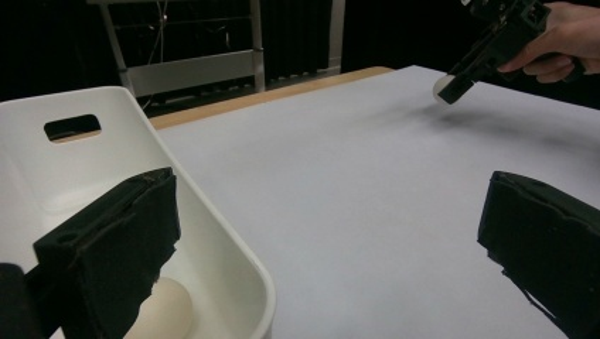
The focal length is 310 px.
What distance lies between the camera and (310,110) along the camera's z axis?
47.7 centimetres

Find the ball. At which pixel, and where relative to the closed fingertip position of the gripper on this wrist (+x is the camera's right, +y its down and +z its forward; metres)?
(439,86), offset (0.181, -0.121, 0.305)

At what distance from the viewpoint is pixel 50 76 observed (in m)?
1.550

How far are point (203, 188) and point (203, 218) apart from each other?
0.168 m

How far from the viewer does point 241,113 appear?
1.537 ft

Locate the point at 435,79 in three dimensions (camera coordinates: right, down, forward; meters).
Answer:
(0.273, -0.182, 0.619)

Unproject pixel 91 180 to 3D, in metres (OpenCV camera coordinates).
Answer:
(-0.199, 0.010, 0.290)

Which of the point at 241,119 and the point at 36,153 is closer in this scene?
the point at 36,153

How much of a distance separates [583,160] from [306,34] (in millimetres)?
2263

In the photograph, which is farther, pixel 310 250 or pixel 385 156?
pixel 385 156

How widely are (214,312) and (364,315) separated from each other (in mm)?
96

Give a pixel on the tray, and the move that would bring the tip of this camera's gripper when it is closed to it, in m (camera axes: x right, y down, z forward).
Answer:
(214, 212), offset (-0.046, 0.011, 0.019)

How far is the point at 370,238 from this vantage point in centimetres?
25.2

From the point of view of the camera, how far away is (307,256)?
23.6 centimetres

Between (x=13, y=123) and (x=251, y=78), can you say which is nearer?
(x=13, y=123)

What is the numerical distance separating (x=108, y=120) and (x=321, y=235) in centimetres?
21.9

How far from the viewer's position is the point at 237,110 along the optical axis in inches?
18.67

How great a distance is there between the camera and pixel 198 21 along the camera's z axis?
5.933ft

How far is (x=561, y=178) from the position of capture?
0.325 m
